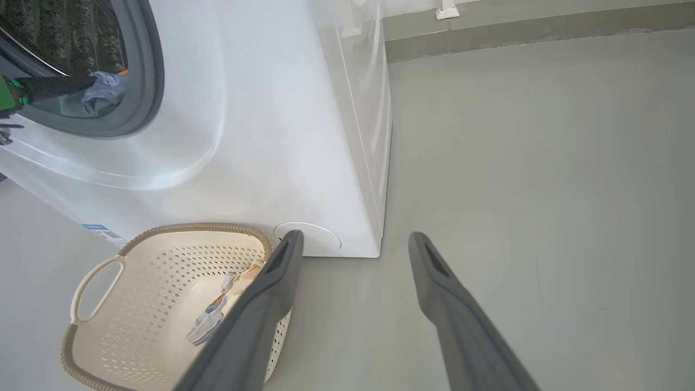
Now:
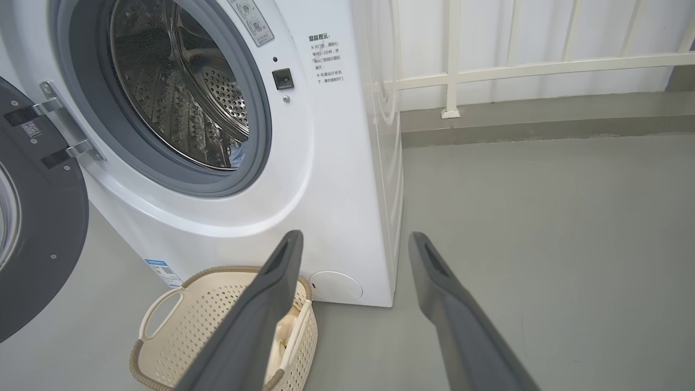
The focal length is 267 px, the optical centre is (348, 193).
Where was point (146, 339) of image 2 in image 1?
[81, 322]
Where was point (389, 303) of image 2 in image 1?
[374, 253]
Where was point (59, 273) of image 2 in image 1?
out of view
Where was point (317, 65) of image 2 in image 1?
out of view
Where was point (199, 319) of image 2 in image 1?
[153, 288]
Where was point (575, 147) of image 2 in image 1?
[599, 47]
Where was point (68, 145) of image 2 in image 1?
out of view
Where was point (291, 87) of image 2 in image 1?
out of view
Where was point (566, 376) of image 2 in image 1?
[592, 328]
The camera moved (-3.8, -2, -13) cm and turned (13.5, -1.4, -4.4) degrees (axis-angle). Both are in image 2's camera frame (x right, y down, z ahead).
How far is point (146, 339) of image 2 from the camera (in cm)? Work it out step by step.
In image 1: (81, 322)
Lens distortion: too large to triangulate
Estimated depth ~ 44.8 cm
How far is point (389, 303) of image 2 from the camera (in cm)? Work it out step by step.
In image 1: (374, 253)
Lens distortion: small
Corrected for the turn = (374, 253) rotated by (-13.5, 1.4, 4.4) degrees = (376, 327)
Shift in y = 327 - 303 = 24 px
Pixels from centre = 327 - 193 = 134 px
Depth = (focal length * move down - pixels from centre * move ahead) / shift = (267 * (-2) - 134 * (-13)) / 24 = (-534 - (-1742)) / 24 = 1208 / 24 = 50.3 cm
